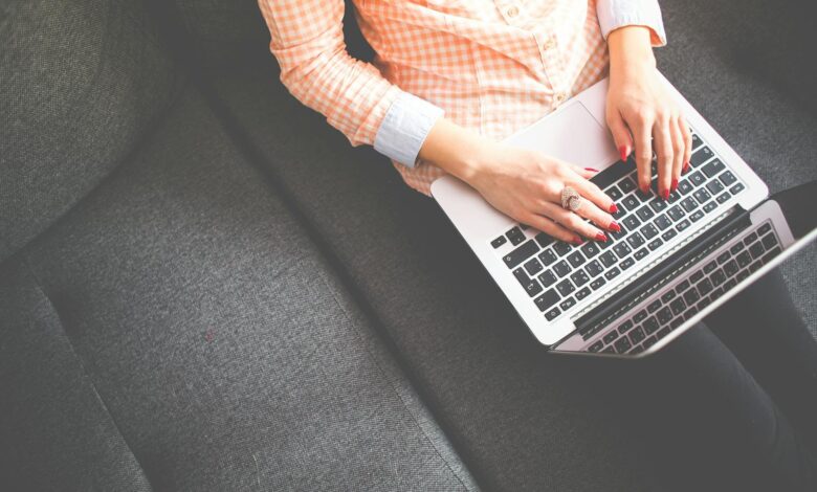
In this image, the depth of the laptop near (645,247) is roughly 67.6 centimetres.
From the viewpoint of this photo, the white shirt cuff near (405,128) is 71.1 centimetres away.
The direct distance between the laptop near (645,247) and the laptop keyboard near (624,246) works out to 2.1 centimetres.
The camera's distance to the laptop trackpad comes out to 72.0 centimetres.
